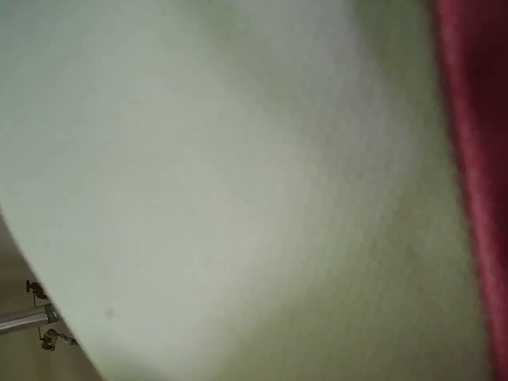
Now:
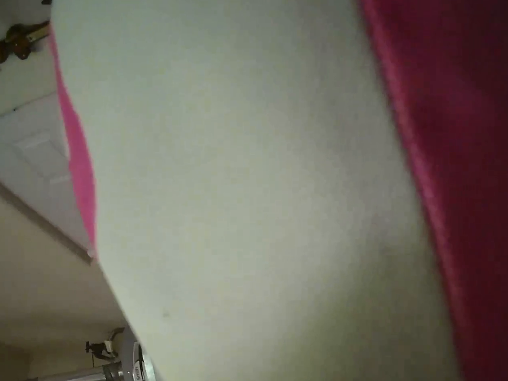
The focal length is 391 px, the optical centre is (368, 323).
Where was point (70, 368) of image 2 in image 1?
[12, 308]
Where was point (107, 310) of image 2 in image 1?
hidden
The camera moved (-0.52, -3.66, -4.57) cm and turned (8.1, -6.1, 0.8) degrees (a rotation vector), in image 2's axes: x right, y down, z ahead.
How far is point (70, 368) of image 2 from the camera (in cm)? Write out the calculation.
Match in image 1: (12, 308)
Lens distortion: too large to triangulate
Depth by eye ≈ 233.2 cm
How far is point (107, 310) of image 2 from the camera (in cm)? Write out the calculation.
Match in image 1: hidden, so can't triangulate
Depth by eye ≈ 206.6 cm
